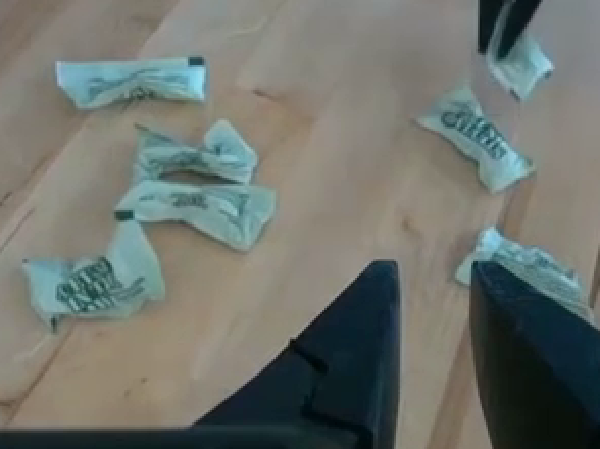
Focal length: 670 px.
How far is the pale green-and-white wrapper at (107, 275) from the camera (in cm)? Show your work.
Physical size: about 4.7 cm
Endpoints: (32, 306), (156, 256)
Apparent size = sqrt((156 - 32)^2 + (306 - 256)^2) = 134 px
Depth = focal length * physical size / apparent size = 670 * 4.7 / 134 = 23.5 cm
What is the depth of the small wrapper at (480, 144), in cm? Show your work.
Physical size: about 5.1 cm
Endpoints: (438, 99), (513, 180)
Apparent size = sqrt((513 - 438)^2 + (180 - 99)^2) = 110 px
Depth = focal length * physical size / apparent size = 670 * 5.1 / 110 = 31.1 cm
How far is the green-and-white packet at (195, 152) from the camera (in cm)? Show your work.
Physical size: about 4.5 cm
Endpoints: (137, 152), (254, 152)
Apparent size = 254 - 137 = 117 px
Depth = focal length * physical size / apparent size = 670 * 4.5 / 117 = 25.8 cm
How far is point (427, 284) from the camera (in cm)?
25.9
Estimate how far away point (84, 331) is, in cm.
23.5
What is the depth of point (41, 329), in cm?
23.4
